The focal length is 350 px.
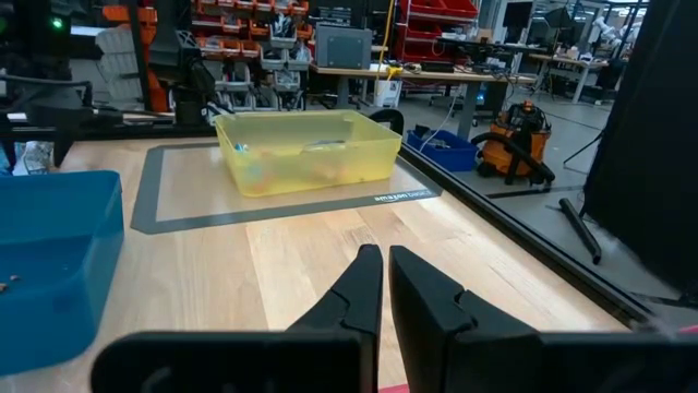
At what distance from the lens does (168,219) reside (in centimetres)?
41.0

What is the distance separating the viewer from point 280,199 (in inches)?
18.89

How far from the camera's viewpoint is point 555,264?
0.385 m

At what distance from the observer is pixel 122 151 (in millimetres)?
583

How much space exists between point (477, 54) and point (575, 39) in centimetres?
215.8

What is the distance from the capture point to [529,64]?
15.780 ft

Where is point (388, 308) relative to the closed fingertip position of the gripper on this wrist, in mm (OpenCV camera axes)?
(24, 80, 205)

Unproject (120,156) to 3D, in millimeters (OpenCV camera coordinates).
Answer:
(-370, -67, 564)

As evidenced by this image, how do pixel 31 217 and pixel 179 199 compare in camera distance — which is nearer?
pixel 31 217

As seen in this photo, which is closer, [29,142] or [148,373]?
[148,373]

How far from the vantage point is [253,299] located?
0.310 meters

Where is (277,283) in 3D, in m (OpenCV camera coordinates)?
(-0.068, 0.080, 0.331)

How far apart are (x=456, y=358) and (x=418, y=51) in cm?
467.4

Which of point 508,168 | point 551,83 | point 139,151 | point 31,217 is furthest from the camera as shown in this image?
point 551,83

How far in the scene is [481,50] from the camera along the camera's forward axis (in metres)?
3.434

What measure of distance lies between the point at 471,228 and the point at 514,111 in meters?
2.559

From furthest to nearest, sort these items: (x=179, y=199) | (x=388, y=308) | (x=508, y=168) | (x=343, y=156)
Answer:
(x=508, y=168) > (x=343, y=156) > (x=179, y=199) > (x=388, y=308)

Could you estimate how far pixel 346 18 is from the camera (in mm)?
3154

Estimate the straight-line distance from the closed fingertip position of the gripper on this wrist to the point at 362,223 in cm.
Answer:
33.3

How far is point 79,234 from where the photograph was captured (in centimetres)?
36.9

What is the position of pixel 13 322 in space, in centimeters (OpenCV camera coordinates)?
(-20.4, 7.5, 21.2)

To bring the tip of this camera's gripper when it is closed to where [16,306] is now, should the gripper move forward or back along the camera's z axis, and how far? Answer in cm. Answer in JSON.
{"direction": "forward", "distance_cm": 9.9}

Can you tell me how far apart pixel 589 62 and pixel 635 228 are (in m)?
3.527

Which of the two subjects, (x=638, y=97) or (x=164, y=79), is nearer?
(x=164, y=79)

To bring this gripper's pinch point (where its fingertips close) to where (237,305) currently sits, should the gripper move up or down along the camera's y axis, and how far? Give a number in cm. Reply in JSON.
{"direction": "down", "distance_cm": 7.3}

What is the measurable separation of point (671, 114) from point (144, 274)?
7.903ft

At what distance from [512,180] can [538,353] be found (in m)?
2.953
